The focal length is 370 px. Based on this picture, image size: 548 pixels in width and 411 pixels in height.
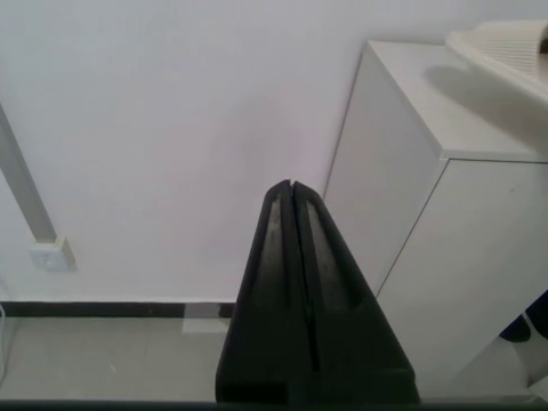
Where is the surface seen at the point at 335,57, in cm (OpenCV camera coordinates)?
(8.7, -21.2, 53.7)

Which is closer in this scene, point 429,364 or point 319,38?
point 319,38

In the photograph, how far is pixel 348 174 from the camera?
57.8 cm

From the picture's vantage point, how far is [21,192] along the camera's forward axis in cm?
63.2

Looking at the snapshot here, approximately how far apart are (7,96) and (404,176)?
0.56 meters

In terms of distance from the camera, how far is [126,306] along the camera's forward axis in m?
0.91

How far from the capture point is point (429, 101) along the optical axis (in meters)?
0.39

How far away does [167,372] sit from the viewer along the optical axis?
0.87 metres

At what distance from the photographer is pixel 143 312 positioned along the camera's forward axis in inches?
36.70

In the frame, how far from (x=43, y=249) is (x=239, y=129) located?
1.543ft

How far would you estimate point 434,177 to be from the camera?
0.34 meters

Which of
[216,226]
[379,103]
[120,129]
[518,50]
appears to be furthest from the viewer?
[216,226]

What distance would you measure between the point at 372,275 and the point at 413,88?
0.23m

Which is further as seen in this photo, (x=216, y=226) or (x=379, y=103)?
(x=216, y=226)

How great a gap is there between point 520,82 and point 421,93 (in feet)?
0.30

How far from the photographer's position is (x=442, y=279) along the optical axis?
1.470 feet

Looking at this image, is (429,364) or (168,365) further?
(168,365)

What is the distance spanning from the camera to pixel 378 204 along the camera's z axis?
465 mm

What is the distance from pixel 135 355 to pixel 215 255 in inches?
13.30

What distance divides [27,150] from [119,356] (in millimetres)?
540

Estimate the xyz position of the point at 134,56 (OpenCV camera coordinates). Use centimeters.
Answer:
(-19.5, -20.7, 51.1)

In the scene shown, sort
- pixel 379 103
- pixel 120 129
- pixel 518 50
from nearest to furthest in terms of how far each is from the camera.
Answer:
1. pixel 518 50
2. pixel 379 103
3. pixel 120 129

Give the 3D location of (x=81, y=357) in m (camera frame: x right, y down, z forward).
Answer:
(-0.463, 0.367, 0.868)
